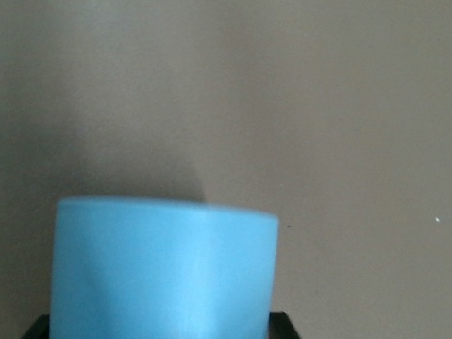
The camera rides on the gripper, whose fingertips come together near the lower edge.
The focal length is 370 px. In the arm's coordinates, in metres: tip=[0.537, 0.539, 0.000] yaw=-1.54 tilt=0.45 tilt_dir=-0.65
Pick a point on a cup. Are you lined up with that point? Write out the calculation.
Cup: pixel (160, 296)
Going straight down, the gripper lands at: (165, 323)
Error right in the image ≈ -0.016 m
Error up in the image ≈ 0.014 m
Image right, in the arm's axes = (cos(yaw), sin(yaw)) = (cos(-1.54), sin(-1.54)) = (0.031, -1.000)
Image up, in the arm's axes = (-sin(yaw), cos(yaw)) = (1.000, 0.031)
Move = error right × image right + error up × image up = -0.016 × (0.031, -1.000) + 0.014 × (1.000, 0.031) = (0.014, 0.016) m
Target = tip + move = (0.537, 0.539) + (0.014, 0.016) = (0.551, 0.555) m
Distance to move = √(0.014² + 0.016²) = 0.021 m
Lined up (within 0.02 m)? 0.021 ≥ 0.02, so no
